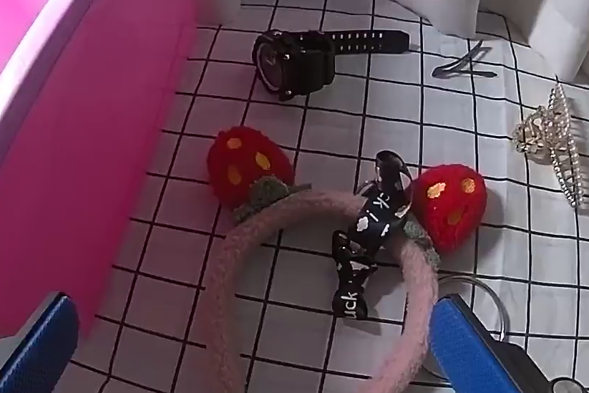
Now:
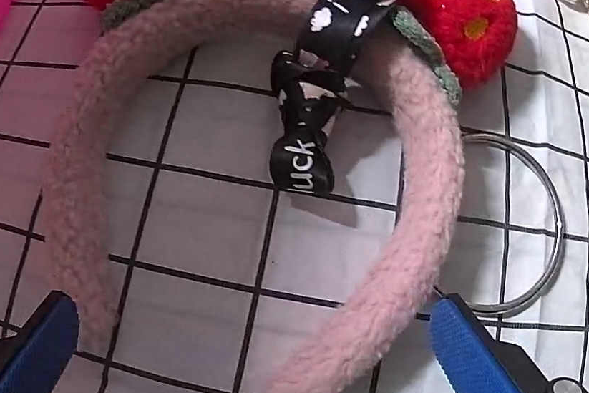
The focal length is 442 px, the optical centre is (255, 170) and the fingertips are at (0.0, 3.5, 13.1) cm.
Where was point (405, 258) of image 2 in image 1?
[404, 354]
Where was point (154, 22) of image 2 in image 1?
[264, 221]
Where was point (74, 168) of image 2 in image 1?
[223, 309]
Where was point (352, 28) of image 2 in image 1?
[380, 231]
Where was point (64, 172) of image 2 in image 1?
[218, 312]
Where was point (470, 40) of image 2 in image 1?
[451, 225]
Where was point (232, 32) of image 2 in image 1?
[309, 220]
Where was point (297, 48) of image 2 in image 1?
[348, 236]
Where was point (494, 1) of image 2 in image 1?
[470, 193]
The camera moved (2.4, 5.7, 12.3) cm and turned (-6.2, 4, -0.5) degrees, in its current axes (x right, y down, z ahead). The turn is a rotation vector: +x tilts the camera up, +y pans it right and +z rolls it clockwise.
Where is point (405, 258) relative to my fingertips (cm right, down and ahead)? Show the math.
In image 1: (404, 354)
Lens distortion: too large to triangulate
Depth by eye: about 12.9 cm
Right of the camera: about 4.6 cm
Down from the camera: about 2.7 cm
Offset = (right, down, depth) - fingertips = (4.6, 2.7, 12.9) - (0.0, 3.5, 13.1) = (4.6, -0.8, -0.2) cm
Is that point where the fingertips would close? maybe
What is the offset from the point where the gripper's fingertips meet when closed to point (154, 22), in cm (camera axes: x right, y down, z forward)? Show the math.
In image 1: (264, 221)
Lens distortion: small
Without the rotation = (264, 221) rotated by (6.2, -4, 0.5) degrees = (233, 173)
Parallax in y = 173 - 22 = 151 px
Pixels from centre = 173 - 170 = 3 px
Depth = (focal length * move down - pixels from centre * move ahead) / parallax = (442 * 5.7 - 3 * 12.3) / 151 = (2519.4 - 36.9) / 151 = 2482.5 / 151 = 16.4 cm
Right of the camera: about -4.0 cm
Down from the camera: about -5.8 cm
Offset = (right, down, depth) - fingertips = (-4.0, -5.8, 16.4) - (0.0, 3.5, 13.1) = (-4.0, -9.3, 3.3) cm
Is that point where the fingertips would close? no
